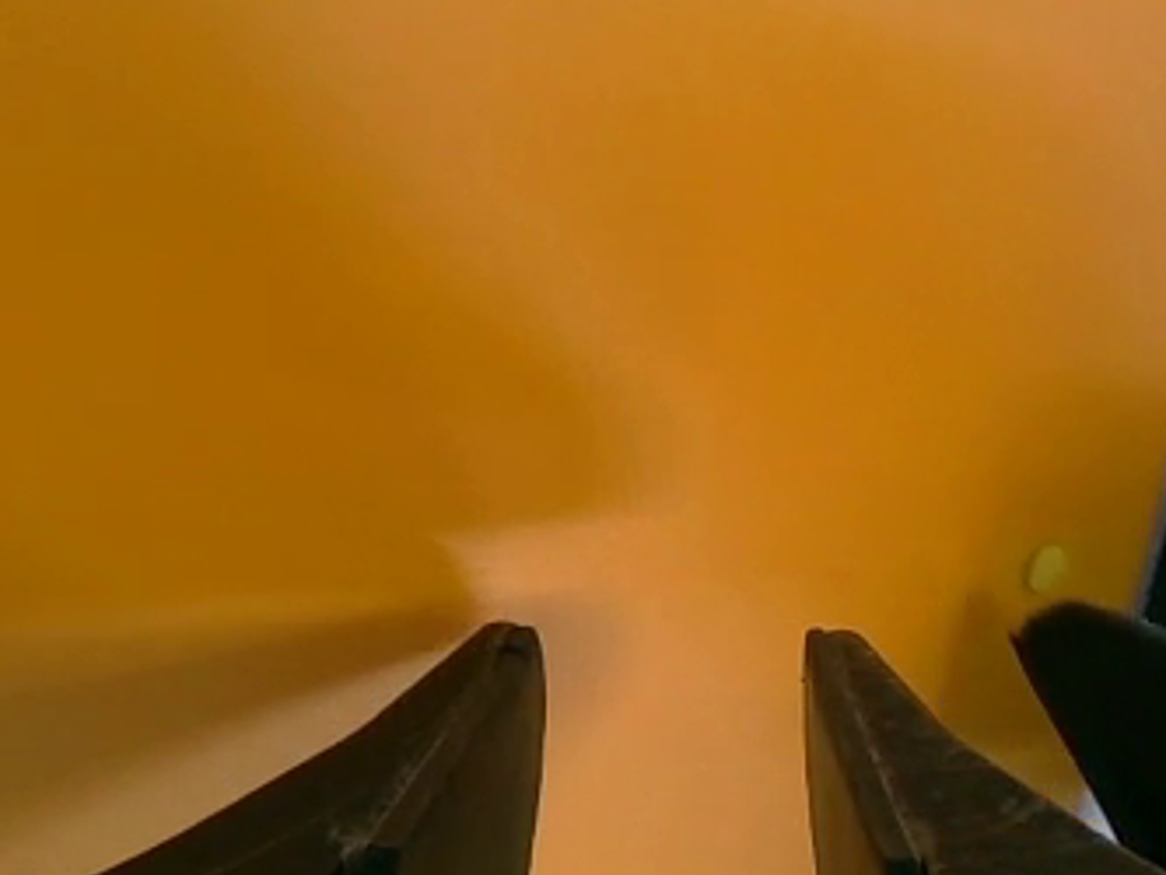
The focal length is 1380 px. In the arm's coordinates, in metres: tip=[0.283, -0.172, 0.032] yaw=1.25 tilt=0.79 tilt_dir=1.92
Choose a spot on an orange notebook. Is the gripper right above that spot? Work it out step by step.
Orange notebook: pixel (288, 159)
Going straight down, the gripper lands at: (583, 592)
Error right in the image ≈ -0.028 m
Error up in the image ≈ 0.054 m
Image right, in the arm's axes = (cos(yaw), sin(yaw)) = (cos(1.25), sin(1.25)) = (0.315, 0.949)
Image up, in the arm's axes = (-sin(yaw), cos(yaw)) = (-0.949, 0.315)
Move = error right × image right + error up × image up = -0.028 × (0.315, 0.949) + 0.054 × (-0.949, 0.315) = (-0.060, -0.010) m
Goal = tip + move = (0.283, -0.172) + (-0.060, -0.010) = (0.223, -0.182) m
Length of the move = √((-0.060)² + (-0.010)²) = 0.061 m
Lined up (within 0.02 m)? 0.061 ≥ 0.02, so no
